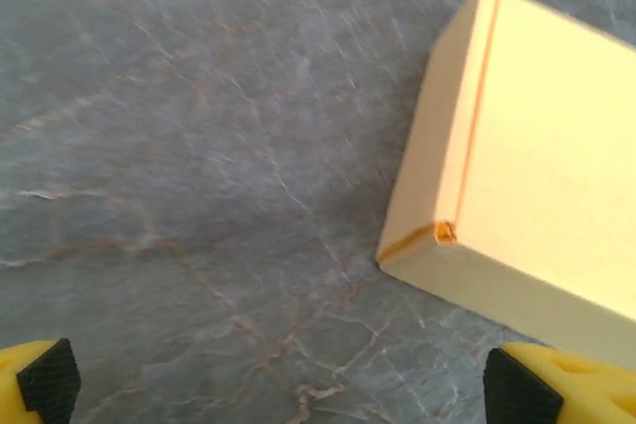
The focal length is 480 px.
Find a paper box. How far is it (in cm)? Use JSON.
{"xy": [528, 218], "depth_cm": 13.1}
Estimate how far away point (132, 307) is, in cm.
14.0
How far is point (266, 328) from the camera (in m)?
0.146
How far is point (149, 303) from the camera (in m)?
0.142
